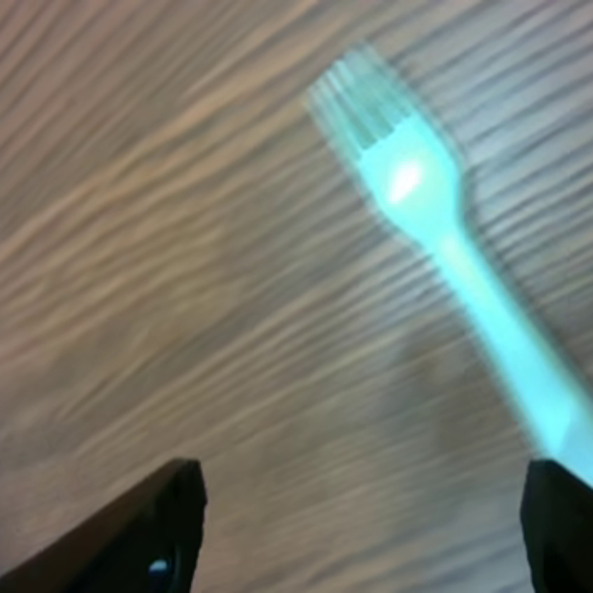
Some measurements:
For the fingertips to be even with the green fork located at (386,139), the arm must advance 8.9 cm.
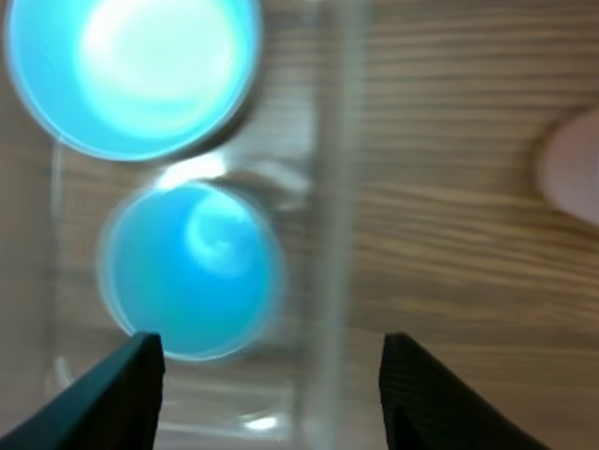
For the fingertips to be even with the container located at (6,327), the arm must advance 16.1 cm.
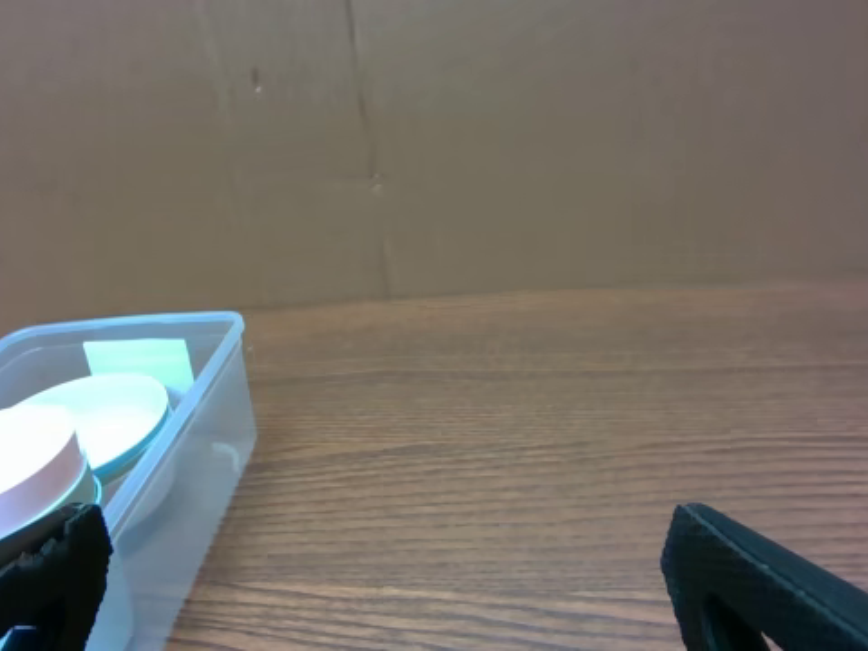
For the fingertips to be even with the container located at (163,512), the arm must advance 15.0 cm.
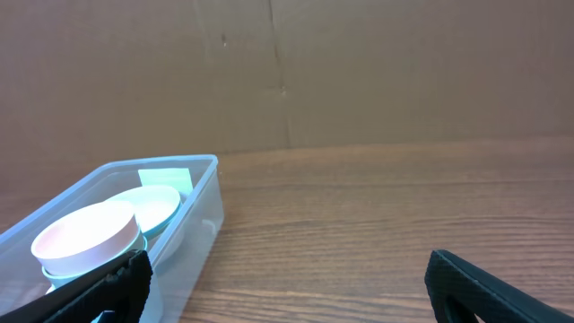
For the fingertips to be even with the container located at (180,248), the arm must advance 15.5 cm.
